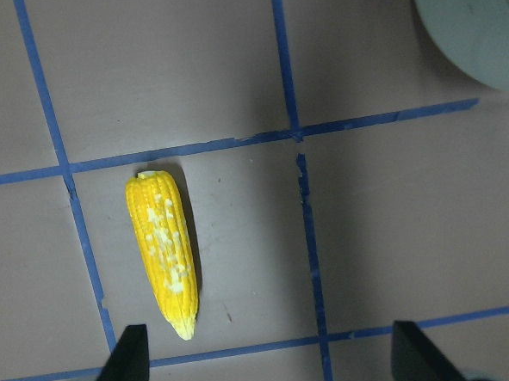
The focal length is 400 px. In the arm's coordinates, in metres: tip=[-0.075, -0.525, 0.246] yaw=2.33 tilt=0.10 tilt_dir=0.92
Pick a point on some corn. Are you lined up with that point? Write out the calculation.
Corn: at (153, 202)
Going straight down, the gripper lands at: (244, 191)
Gap right in the image ≈ -0.086 m
Gap up in the image ≈ 0.002 m
Image right, in the arm's axes = (cos(yaw), sin(yaw)) = (cos(2.33), sin(2.33)) = (-0.688, 0.725)
Image up, in the arm's axes = (-sin(yaw), cos(yaw)) = (-0.725, -0.688)
Move = gap right * image right + gap up * image up = -0.086 * (-0.688, 0.725) + 0.002 * (-0.725, -0.688) = (0.058, -0.064) m
Goal = tip + move = (-0.075, -0.525) + (0.058, -0.064) = (-0.017, -0.589) m
Length of the move = sqrt(0.058^2 + (-0.064)^2) = 0.086 m
Lined up (within 0.02 m)? 0.086 >= 0.02, so no
